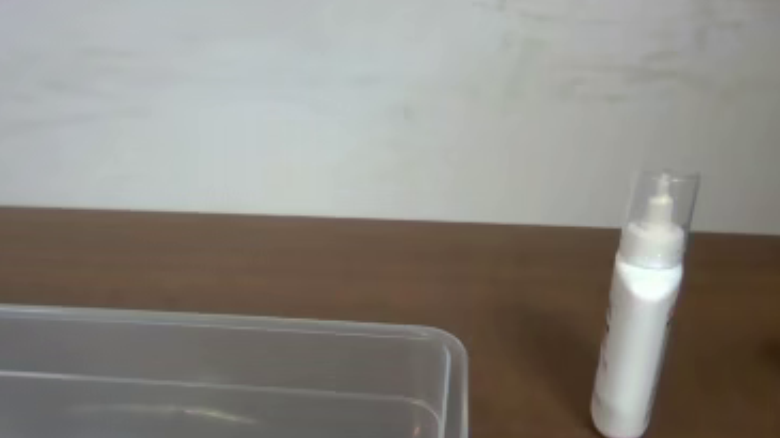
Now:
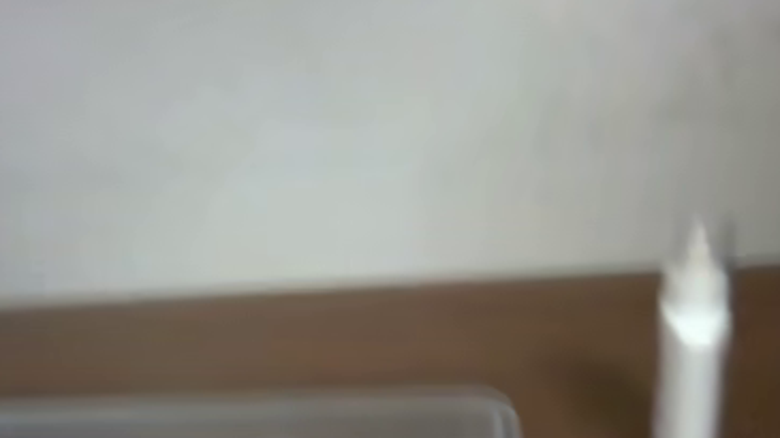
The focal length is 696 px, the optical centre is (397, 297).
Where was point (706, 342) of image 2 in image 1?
[657, 296]
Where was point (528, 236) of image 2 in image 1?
[487, 183]
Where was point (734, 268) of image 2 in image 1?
[689, 228]
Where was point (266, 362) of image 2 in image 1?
[207, 284]
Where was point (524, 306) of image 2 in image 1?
[476, 253]
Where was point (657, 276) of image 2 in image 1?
[609, 236]
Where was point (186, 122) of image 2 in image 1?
[141, 24]
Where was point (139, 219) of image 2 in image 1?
[82, 124]
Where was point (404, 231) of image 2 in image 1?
[362, 165]
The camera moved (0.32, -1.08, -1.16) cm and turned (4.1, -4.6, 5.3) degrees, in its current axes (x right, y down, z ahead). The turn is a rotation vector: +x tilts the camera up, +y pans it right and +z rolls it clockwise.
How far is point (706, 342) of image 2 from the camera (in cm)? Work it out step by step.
In image 1: (657, 296)
Lens distortion: small
With the camera's turn undone = (657, 296) rotated by (-4.1, 4.6, -5.3) degrees = (724, 319)
Disparity in y = 319 - 342 = -23 px
Pixels from centre = 319 - 297 = 22 px
Depth = (focal length * move down - pixels from centre * move ahead) / disparity = (696 * (-1.08) - 22 * (-1.16)) / (-23) = (-751.68 - (-25.52)) / (-23) = -726.16 / (-23) = 31.6 cm
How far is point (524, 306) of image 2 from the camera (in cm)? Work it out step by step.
In image 1: (476, 253)
Lens distortion: small
With the camera's turn undone = (476, 253) rotated by (-4.1, 4.6, -5.3) degrees = (531, 293)
Disparity in y = 293 - 306 = -13 px
Pixels from centre = 293 - 297 = -4 px
Depth = (focal length * move down - pixels from centre * move ahead) / disparity = (696 * (-1.08) - (-4) * (-1.16)) / (-13) = (-751.68 - 4.64) / (-13) = -756.32 / (-13) = 58.2 cm
